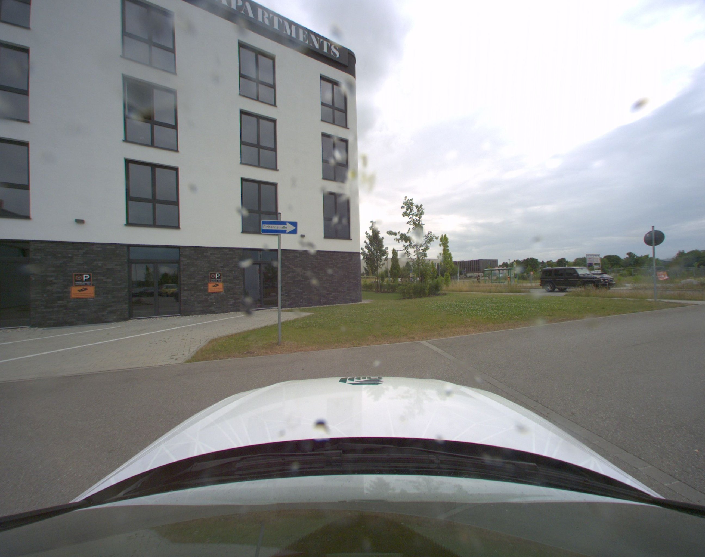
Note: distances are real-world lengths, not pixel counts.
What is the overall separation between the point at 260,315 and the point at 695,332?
12328mm

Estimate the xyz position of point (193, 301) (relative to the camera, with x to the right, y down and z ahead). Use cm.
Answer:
(-690, 101, 1112)

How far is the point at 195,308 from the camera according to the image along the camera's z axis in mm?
11151

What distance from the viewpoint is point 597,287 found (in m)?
17.0

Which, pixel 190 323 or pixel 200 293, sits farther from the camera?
pixel 200 293

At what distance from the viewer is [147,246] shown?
34.2ft

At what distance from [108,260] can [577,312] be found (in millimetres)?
16529

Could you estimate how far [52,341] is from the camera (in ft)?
22.4

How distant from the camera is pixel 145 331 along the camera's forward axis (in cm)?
772

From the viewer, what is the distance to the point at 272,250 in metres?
13.0

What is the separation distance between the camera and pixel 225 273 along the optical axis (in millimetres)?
11692

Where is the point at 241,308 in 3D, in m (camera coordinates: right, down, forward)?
(-5.29, 1.40, 12.07)

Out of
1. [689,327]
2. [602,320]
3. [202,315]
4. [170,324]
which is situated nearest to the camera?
[689,327]

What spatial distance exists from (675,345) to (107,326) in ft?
48.6

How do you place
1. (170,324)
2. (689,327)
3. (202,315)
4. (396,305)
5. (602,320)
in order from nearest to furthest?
(689,327) < (602,320) < (170,324) < (202,315) < (396,305)

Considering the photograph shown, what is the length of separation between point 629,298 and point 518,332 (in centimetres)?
909

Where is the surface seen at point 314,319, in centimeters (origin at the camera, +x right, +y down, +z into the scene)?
(-150, 147, 922)

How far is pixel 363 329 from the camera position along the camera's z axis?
717 centimetres

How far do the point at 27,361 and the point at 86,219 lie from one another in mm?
6795

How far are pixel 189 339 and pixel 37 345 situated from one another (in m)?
3.54

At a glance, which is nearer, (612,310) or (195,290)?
(612,310)

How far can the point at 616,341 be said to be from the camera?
5390 mm

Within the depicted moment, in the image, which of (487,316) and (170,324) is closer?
(487,316)
